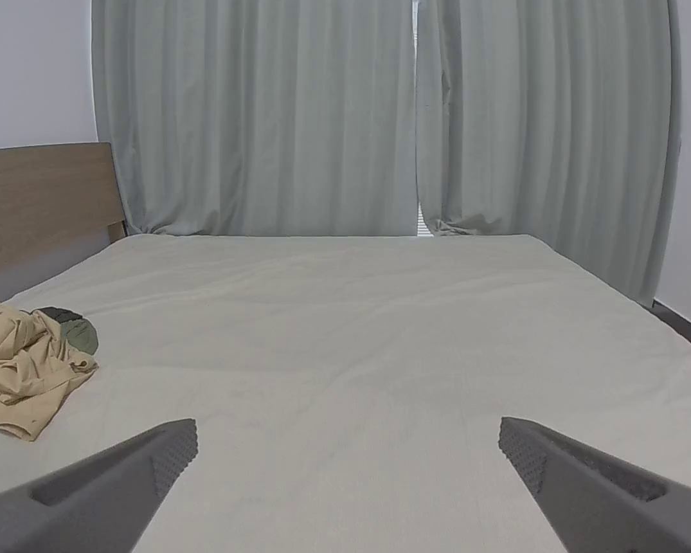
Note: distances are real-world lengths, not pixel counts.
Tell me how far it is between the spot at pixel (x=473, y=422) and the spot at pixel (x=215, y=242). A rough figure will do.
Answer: 1.2 m
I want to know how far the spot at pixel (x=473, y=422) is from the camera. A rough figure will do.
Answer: 0.4 m
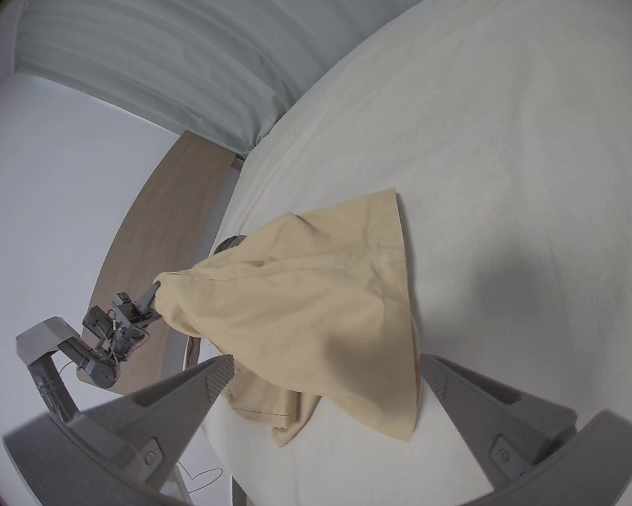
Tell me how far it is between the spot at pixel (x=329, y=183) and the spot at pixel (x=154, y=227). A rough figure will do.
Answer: 1.0 m
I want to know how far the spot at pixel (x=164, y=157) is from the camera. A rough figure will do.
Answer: 1.0 m
